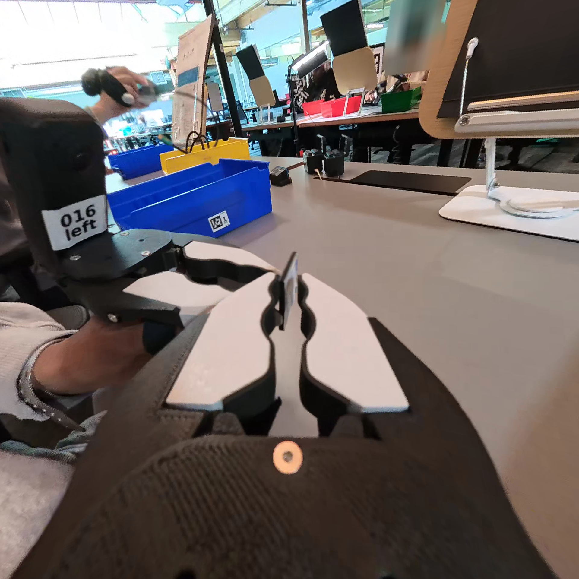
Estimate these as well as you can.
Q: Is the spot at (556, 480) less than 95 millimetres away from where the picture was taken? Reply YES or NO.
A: NO
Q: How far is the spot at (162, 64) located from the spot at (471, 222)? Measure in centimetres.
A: The distance is about 685.3 centimetres.
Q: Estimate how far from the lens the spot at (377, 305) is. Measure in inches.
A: That's 11.0 inches.
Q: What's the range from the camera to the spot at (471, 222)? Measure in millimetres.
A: I'd say 383 millimetres.
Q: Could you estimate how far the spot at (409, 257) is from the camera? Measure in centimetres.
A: The spot at (409, 257) sits about 34.1 centimetres away.
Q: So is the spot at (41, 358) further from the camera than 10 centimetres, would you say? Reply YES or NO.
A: YES
